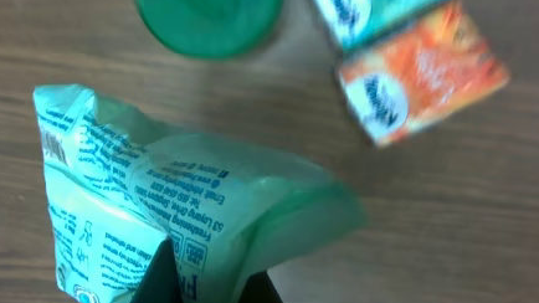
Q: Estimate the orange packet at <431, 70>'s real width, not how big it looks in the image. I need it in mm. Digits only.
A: 50
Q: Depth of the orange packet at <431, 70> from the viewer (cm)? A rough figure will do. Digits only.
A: 21
